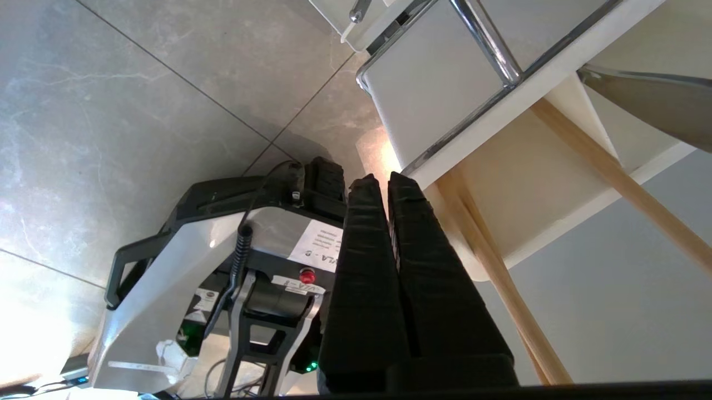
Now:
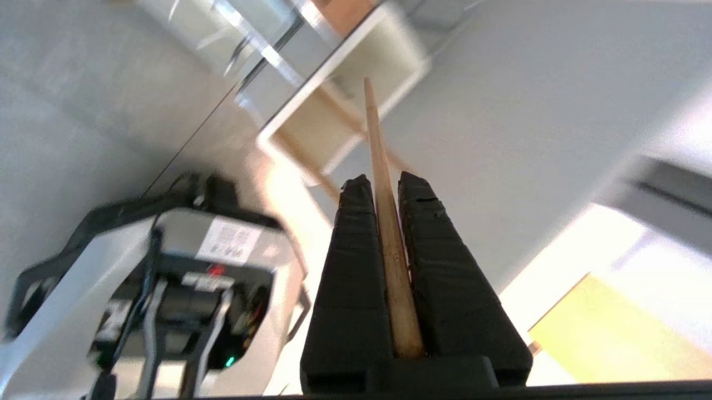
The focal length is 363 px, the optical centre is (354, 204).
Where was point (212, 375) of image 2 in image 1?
[292, 375]
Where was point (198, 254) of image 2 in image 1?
[291, 256]
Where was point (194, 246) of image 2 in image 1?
[287, 246]
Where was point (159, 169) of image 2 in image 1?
[263, 146]
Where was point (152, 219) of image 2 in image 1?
[241, 215]
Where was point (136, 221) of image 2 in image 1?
[224, 215]
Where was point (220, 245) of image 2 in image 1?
[316, 249]
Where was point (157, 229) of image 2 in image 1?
[247, 226]
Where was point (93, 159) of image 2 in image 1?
[198, 129]
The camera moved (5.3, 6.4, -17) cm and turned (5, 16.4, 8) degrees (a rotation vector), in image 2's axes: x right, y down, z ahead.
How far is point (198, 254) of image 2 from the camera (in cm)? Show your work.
Same point in image 1: (291, 256)
Lens distortion: small
With the camera's turn undone = (291, 256) rotated by (-5, -16.4, -8) degrees = (185, 313)
Parallax in y = 313 - 254 = 59 px
Pixels from centre = 313 - 204 = 109 px
Depth = (focal length * move down - pixels from centre * move ahead) / parallax = (363 * 6.4 - 109 * (-17)) / 59 = (2323.2 - (-1853)) / 59 = 4176.2 / 59 = 70.8 cm
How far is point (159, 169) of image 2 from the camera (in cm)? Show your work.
Same point in image 1: (263, 146)
Lens distortion: small
With the camera's turn undone = (263, 146) rotated by (-5, -16.4, -8) degrees = (136, 196)
Parallax in y = 196 - 169 = 27 px
Pixels from centre = 196 - 204 = -8 px
Depth = (focal length * move down - pixels from centre * move ahead) / parallax = (363 * 6.4 - (-8) * (-17)) / 27 = (2323.2 - 136) / 27 = 2187.2 / 27 = 81.0 cm
